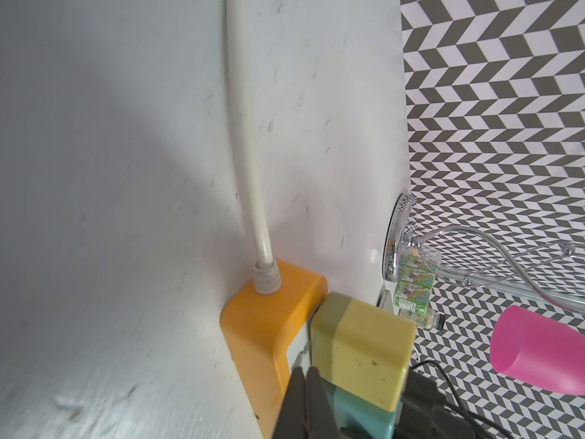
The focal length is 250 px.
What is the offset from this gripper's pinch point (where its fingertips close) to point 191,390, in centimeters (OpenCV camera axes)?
(-4.3, 1.5, 1.1)

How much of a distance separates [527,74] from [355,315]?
350 mm

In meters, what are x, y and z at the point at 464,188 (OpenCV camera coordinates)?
(0.328, -0.055, 0.478)

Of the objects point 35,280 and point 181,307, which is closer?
point 35,280

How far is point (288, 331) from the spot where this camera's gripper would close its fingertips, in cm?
1.5

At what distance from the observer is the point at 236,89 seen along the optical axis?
102mm

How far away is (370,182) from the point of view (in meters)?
0.284

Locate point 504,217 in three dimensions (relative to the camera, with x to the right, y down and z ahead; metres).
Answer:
(0.433, -0.003, 0.509)

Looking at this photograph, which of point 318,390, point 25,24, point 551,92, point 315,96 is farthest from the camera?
point 551,92

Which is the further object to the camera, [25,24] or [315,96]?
[315,96]

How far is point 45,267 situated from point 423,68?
0.395 m

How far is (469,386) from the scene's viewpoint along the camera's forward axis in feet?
2.448

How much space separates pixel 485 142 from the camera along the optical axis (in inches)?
15.06

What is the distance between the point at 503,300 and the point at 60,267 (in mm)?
1025

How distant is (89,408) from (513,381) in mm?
1003

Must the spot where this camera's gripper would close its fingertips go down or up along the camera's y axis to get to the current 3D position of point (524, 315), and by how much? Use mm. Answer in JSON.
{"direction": "down", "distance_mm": 57}

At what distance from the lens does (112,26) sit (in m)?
0.067

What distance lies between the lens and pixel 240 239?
0.118 metres

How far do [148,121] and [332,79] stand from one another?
0.451 feet

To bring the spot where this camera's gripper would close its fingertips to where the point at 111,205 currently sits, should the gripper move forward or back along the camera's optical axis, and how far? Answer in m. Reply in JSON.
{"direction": "back", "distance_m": 0.022}

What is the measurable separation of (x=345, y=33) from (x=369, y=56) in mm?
55

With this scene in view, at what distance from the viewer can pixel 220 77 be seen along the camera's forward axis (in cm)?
9.8

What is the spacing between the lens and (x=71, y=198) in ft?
0.207

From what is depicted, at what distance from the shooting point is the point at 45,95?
5.7cm

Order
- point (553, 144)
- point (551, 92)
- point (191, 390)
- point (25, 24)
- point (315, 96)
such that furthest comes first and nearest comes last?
1. point (553, 144)
2. point (551, 92)
3. point (315, 96)
4. point (191, 390)
5. point (25, 24)

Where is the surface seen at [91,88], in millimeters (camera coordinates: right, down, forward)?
(-52, -32, 64)

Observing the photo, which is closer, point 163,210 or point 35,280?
point 35,280
